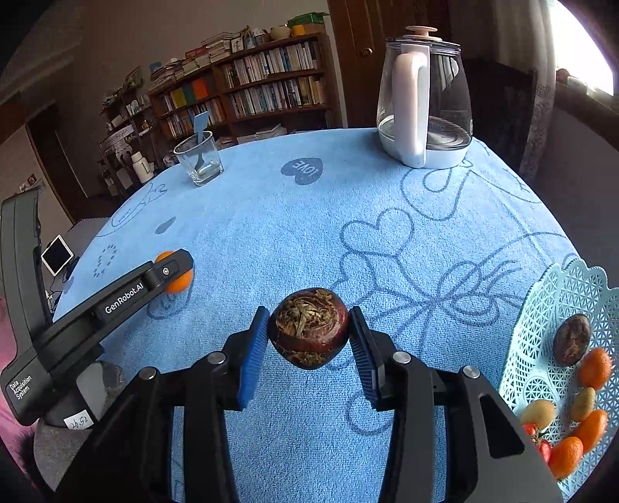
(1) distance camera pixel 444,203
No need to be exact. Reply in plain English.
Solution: Pixel 444,203 sits 0.23 m from the camera.
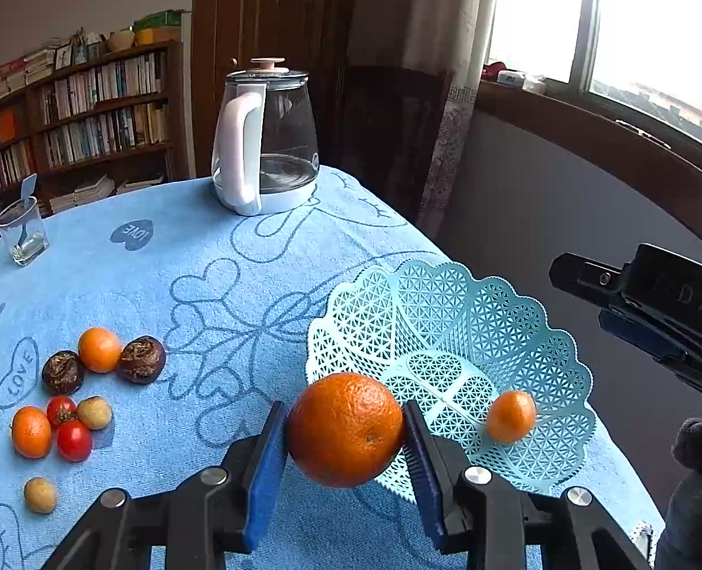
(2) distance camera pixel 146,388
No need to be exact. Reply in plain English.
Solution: Pixel 146,388 sits 0.22 m from the camera.
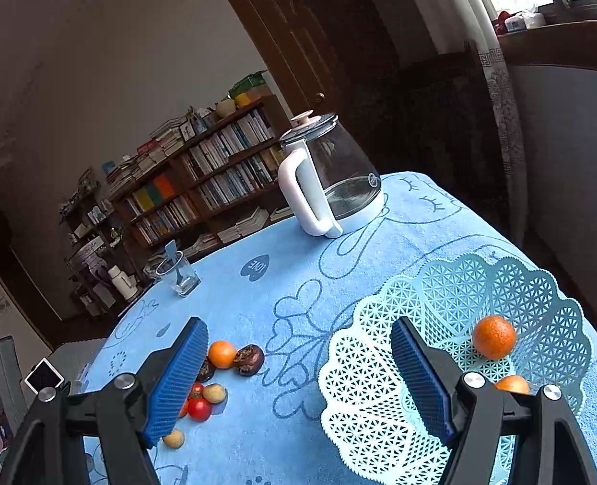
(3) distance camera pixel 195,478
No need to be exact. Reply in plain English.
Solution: Pixel 195,478 sits 0.22 m from the camera.
